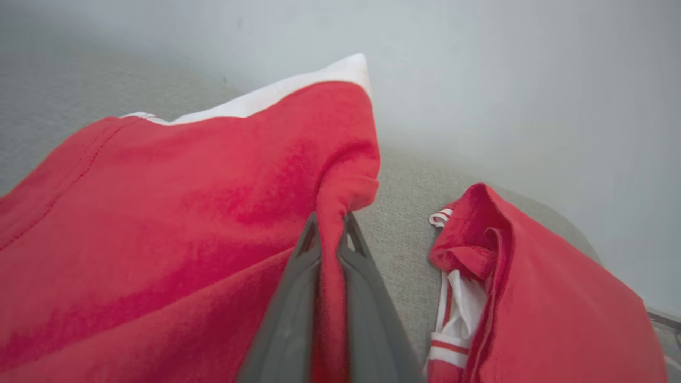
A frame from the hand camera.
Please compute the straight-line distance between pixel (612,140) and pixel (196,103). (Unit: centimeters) 49.0 cm
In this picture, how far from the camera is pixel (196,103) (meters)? 0.224 m or so.
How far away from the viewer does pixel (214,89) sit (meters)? Estimated at 0.248 m.
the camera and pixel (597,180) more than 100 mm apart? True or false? True
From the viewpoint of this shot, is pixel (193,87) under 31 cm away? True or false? True
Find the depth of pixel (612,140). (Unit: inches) Maybe 12.6 in.
